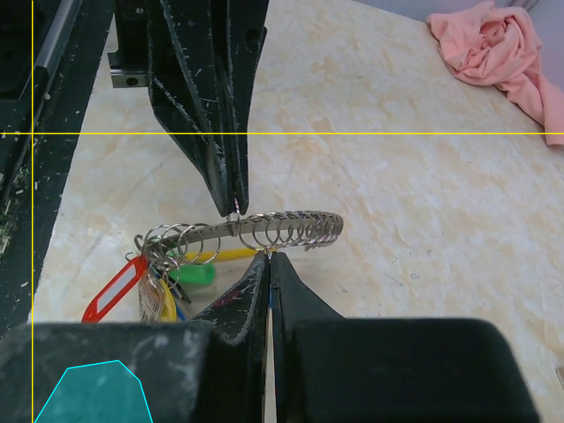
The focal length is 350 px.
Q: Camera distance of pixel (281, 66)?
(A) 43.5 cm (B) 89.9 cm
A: A
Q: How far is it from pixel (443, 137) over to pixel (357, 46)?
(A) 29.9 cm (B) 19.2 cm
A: B
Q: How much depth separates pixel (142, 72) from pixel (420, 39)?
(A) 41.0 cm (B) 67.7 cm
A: A
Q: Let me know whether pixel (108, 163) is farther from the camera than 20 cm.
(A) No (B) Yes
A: B
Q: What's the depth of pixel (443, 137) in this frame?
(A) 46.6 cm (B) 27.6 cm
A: A
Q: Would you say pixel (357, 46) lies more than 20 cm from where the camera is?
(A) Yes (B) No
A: A
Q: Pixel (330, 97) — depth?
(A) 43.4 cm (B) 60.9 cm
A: A
